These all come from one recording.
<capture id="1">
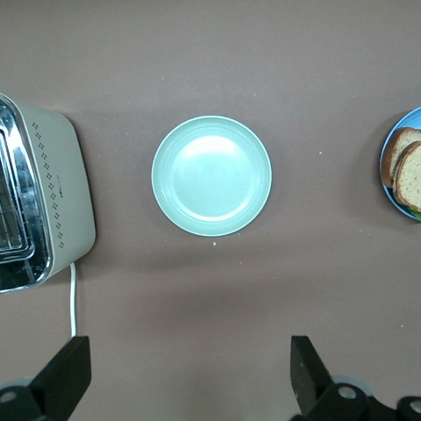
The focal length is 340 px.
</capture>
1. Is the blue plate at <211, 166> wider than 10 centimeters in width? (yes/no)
yes
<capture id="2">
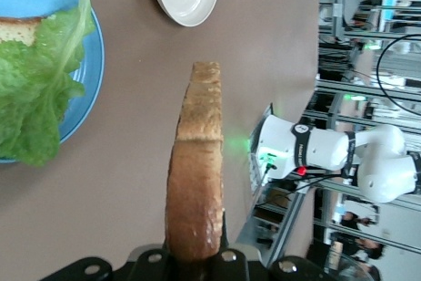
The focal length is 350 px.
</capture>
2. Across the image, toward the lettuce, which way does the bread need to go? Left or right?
left
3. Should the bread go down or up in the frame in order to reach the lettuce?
up
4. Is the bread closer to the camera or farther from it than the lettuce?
closer
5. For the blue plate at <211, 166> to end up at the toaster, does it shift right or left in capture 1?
left
